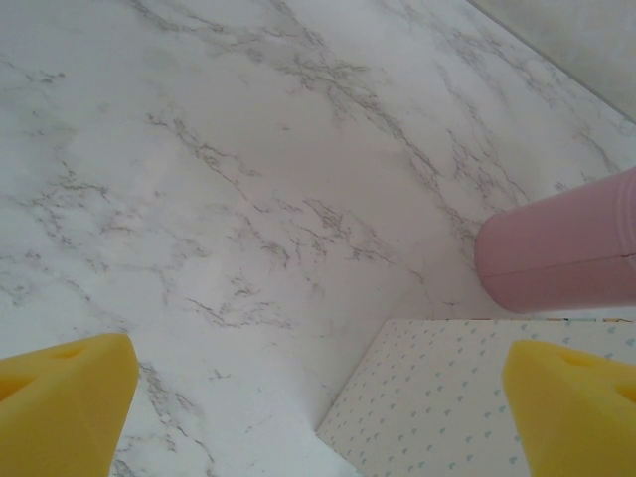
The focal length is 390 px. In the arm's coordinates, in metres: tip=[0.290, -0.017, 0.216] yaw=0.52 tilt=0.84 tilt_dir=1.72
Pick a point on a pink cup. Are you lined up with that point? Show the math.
Pink cup: pixel (559, 252)
Going straight down, the gripper lands at: (215, 344)
Error right in the picture ~ 0.246 m
Error up in the picture ~ 0.071 m
Picture right, in the arm's axes = (cos(yaw), sin(yaw)) = (cos(0.52), sin(0.52)) = (0.868, 0.497)
Picture up, in the arm's axes = (-sin(yaw), cos(yaw)) = (-0.497, 0.868)
Move = error right * picture right + error up * picture up = 0.246 * (0.868, 0.497) + 0.071 * (-0.497, 0.868) = (0.178, 0.184) m
Target = tip + move = (0.290, -0.017) + (0.178, 0.184) = (0.468, 0.167) m
Length of the move = sqrt(0.178**2 + 0.184**2) = 0.256 m
Lined up (within 0.02 m)? 0.256 >= 0.02, so no
